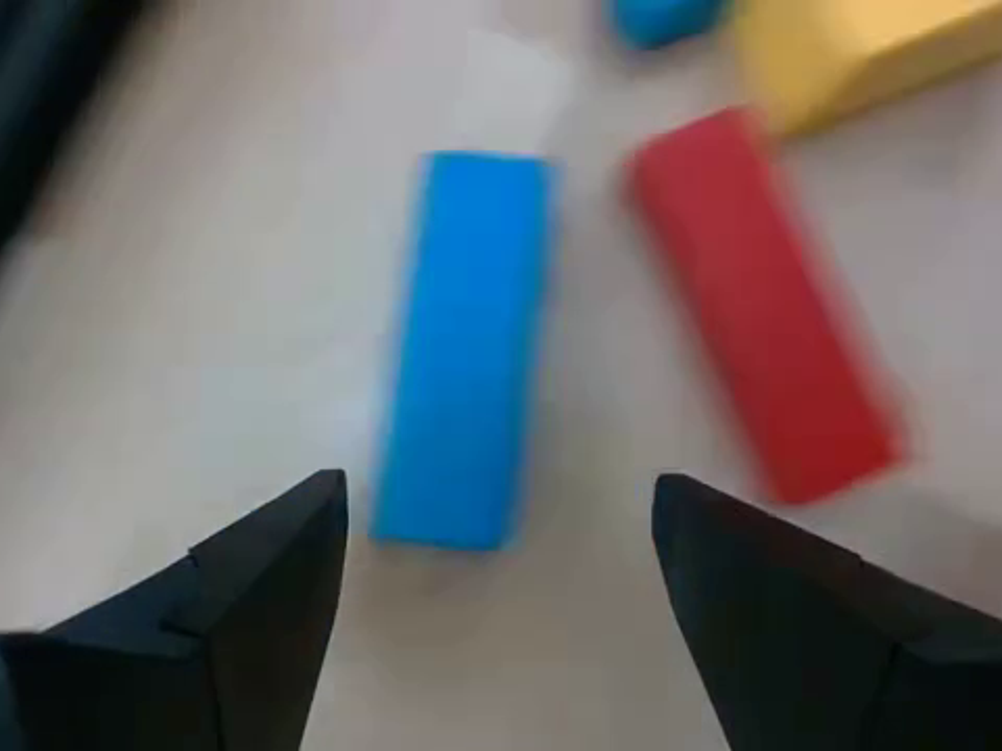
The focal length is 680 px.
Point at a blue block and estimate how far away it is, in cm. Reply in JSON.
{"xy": [449, 472], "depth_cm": 12.3}
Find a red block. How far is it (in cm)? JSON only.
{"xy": [706, 186], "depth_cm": 12.9}
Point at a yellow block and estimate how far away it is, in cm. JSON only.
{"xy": [836, 53], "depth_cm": 12.2}
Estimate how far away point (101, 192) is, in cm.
14.9
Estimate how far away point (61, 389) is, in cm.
14.5
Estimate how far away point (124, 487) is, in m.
0.14
